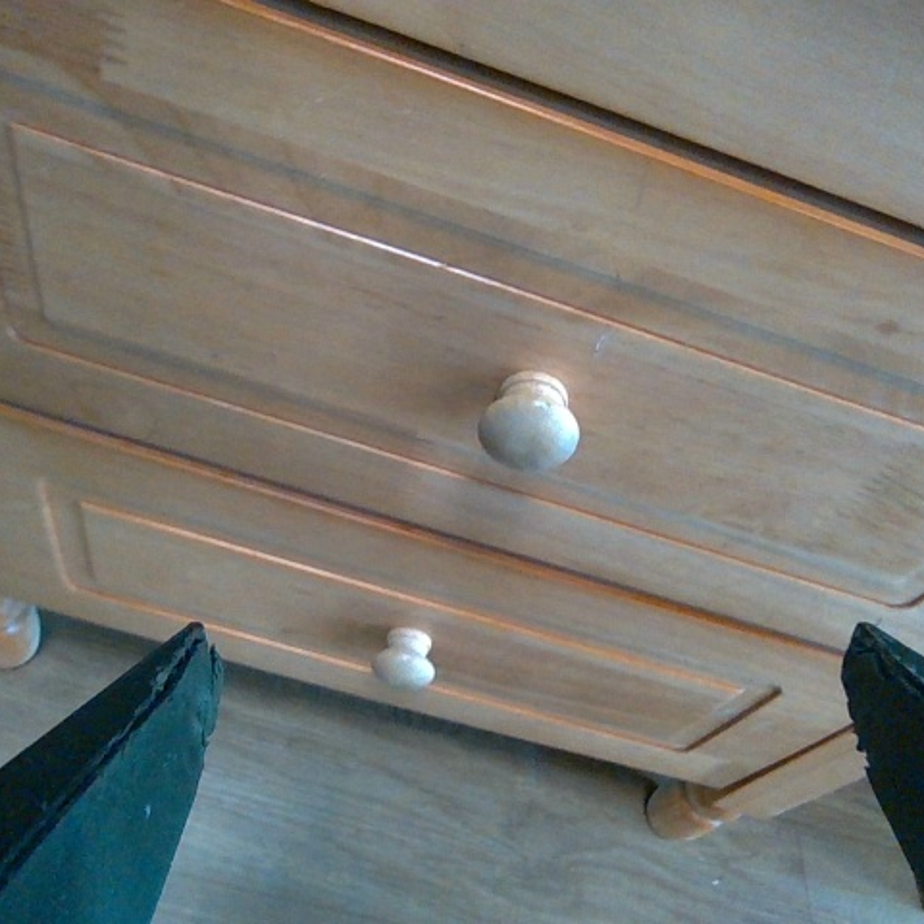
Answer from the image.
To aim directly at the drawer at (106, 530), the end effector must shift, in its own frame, down.
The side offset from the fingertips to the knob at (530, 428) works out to 11mm to the right.
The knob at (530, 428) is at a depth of 187mm.
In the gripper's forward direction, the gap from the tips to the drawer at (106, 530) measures 163mm.
